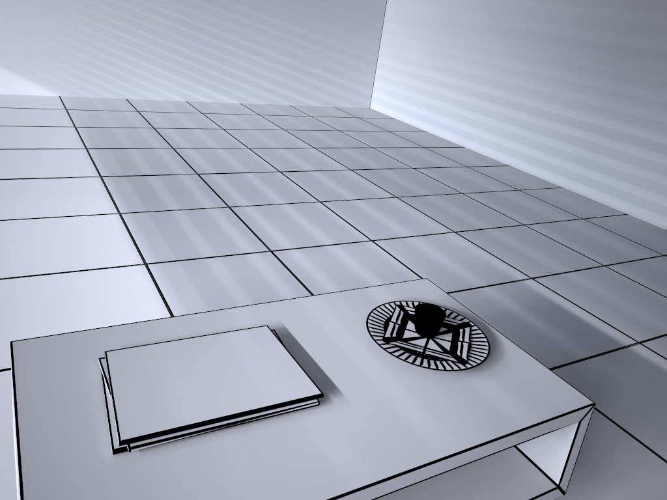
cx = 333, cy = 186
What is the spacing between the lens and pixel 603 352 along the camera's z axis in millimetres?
2359

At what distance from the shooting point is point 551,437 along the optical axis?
1439mm

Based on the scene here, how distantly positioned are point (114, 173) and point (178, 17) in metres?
2.66

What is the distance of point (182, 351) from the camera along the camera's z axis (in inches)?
51.1

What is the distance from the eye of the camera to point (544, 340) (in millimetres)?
2383

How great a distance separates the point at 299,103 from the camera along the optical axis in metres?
6.71

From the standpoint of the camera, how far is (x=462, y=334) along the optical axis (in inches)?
60.5

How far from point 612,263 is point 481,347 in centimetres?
221

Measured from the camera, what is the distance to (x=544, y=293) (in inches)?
111

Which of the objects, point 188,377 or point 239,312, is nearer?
point 188,377

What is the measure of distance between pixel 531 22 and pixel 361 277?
3.39 metres

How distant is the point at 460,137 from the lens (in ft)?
19.2

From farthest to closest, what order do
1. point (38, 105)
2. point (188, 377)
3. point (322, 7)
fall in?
point (322, 7)
point (38, 105)
point (188, 377)

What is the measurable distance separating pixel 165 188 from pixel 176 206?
30 cm

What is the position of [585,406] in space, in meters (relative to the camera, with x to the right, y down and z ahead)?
(0.59, 0.52, 1.35)

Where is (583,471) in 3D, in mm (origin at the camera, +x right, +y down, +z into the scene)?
(741, 843, 1698)

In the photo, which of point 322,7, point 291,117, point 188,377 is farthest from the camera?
point 322,7

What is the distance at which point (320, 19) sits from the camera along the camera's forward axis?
6.49 m

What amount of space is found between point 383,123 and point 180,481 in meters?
5.61

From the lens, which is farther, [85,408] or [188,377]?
[188,377]

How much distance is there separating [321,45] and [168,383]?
5.78 m

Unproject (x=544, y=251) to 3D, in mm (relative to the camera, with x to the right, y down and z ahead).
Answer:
(1230, 382, 3351)

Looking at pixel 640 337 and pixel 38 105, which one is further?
pixel 38 105
